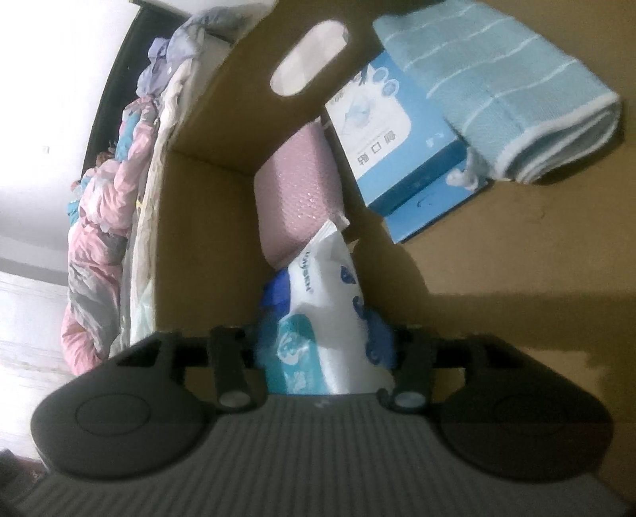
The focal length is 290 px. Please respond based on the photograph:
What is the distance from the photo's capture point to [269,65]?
0.205 m

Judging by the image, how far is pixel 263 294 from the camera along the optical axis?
0.642 ft

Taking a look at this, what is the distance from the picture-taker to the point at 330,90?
230 millimetres

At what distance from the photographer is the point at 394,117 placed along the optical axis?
17.5 cm

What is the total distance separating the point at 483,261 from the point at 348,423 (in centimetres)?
13.2

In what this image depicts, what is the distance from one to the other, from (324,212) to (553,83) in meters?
0.157

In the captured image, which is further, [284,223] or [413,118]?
[284,223]

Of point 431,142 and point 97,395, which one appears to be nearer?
point 97,395

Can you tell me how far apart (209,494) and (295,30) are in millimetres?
253

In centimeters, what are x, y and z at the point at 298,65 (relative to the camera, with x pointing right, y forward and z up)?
(-2.1, 21.3, 14.9)

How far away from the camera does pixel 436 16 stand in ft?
0.457

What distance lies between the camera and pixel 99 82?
1321 mm

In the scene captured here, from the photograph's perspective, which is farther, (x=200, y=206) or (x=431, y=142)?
(x=200, y=206)

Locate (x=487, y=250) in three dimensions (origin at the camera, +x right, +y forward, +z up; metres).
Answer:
(0.091, 0.149, -0.001)

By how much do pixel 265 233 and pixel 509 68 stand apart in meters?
0.201

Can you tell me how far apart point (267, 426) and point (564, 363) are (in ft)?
0.479

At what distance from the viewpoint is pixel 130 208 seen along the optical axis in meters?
0.849

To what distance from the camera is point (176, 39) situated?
1050 millimetres

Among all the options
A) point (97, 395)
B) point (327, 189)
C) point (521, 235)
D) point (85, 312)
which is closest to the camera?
point (97, 395)

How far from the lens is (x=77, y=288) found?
0.899m

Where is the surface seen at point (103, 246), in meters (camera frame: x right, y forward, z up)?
(-0.866, 0.943, 0.008)

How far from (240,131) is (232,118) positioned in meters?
0.015

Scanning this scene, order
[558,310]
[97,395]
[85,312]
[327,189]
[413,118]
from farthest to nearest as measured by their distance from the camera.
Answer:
[85,312], [327,189], [413,118], [558,310], [97,395]
